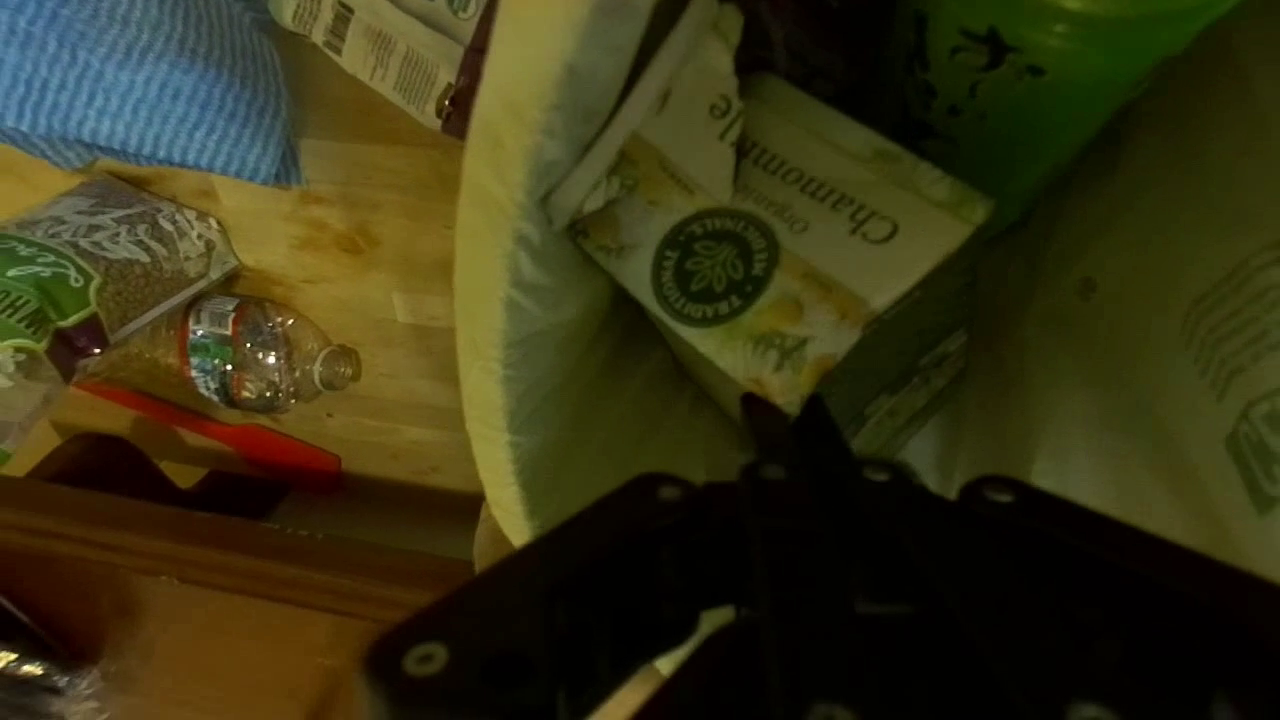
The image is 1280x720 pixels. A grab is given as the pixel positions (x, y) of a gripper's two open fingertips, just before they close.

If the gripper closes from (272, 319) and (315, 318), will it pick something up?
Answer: No

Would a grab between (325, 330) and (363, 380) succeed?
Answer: Yes

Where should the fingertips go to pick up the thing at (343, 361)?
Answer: [[315, 328], [375, 381]]

